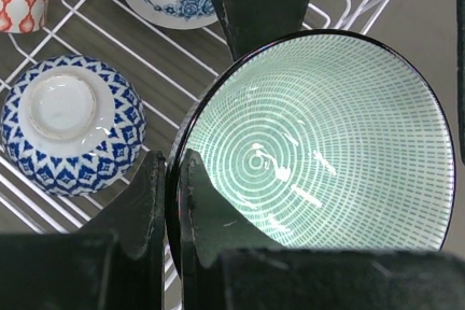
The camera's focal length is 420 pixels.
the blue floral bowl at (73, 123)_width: 11 centimetres.
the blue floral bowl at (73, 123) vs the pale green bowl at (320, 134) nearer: The pale green bowl.
